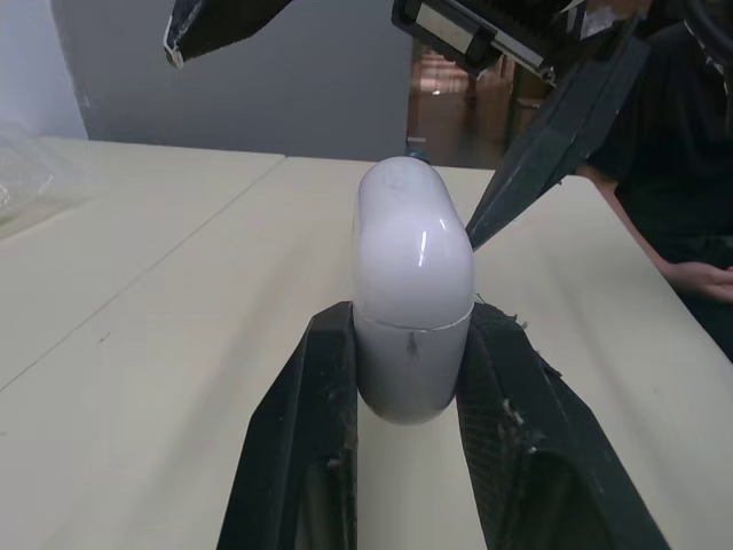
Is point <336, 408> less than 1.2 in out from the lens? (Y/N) N
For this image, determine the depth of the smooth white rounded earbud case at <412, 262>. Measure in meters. Approximately 0.070 m
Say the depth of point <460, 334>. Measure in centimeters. Approximately 7.5 cm
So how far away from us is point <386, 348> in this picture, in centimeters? Approximately 7.3 cm
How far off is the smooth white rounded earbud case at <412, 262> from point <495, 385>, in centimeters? Approximately 2.2 cm
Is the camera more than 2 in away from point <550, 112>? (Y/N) Y
